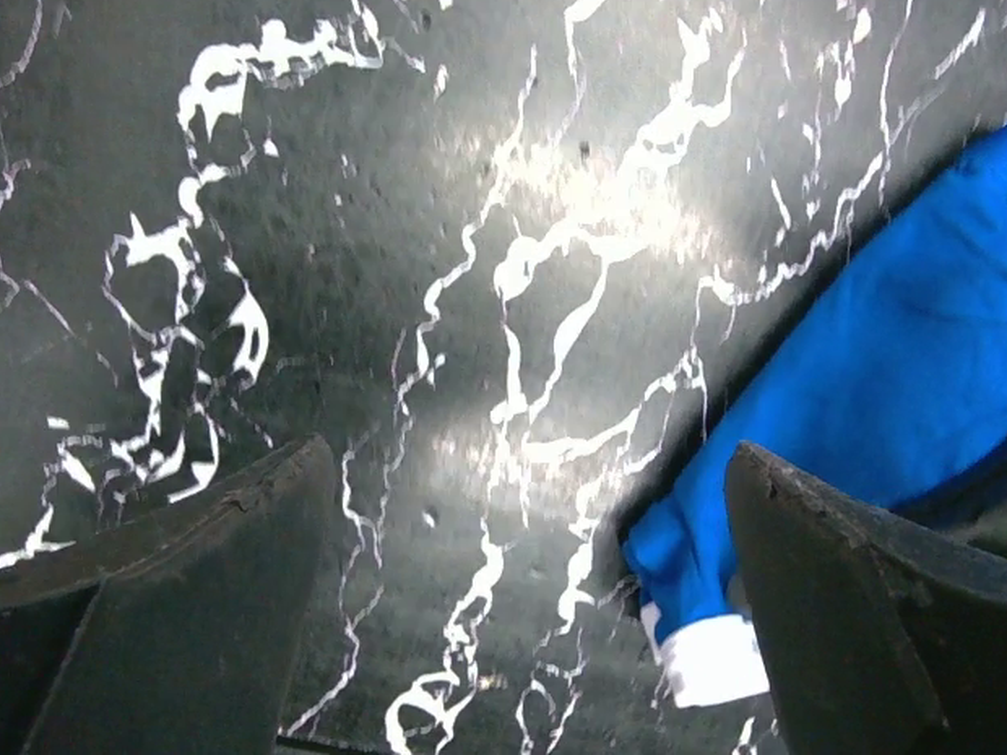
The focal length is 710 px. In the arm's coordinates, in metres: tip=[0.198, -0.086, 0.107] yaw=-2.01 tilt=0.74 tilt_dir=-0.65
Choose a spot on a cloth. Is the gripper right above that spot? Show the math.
Cloth: at (988, 296)
Where the gripper would land: (479, 382)
Gap right in the image ≈ 0.179 m
Gap up in the image ≈ 0.028 m
Image right, in the arm's axes = (cos(yaw), sin(yaw)) = (cos(-2.01), sin(-2.01)) = (-0.425, -0.905)
Image up, in the arm's axes = (-sin(yaw), cos(yaw)) = (0.905, -0.425)
Move = gap right × image right + gap up × image up = 0.179 × (-0.425, -0.905) + 0.028 × (0.905, -0.425) = (-0.051, -0.174) m
New position = tip + move = (0.198, -0.086) + (-0.051, -0.174) = (0.147, -0.260) m
Distance to move = √((-0.051)² + (-0.174)²) = 0.181 m
Lined up (within 0.02 m)? 0.181 ≥ 0.02, so no
